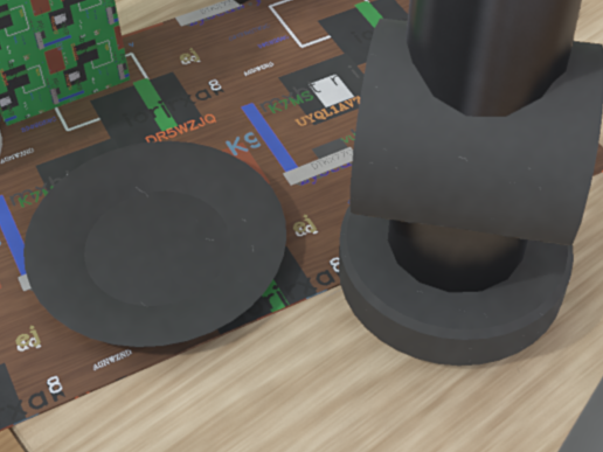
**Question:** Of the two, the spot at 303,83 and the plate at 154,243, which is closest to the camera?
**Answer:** The plate at 154,243.

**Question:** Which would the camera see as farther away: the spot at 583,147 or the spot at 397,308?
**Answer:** The spot at 397,308 is deeper.

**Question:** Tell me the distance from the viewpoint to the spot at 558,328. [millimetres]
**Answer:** About 604 millimeters from the camera.

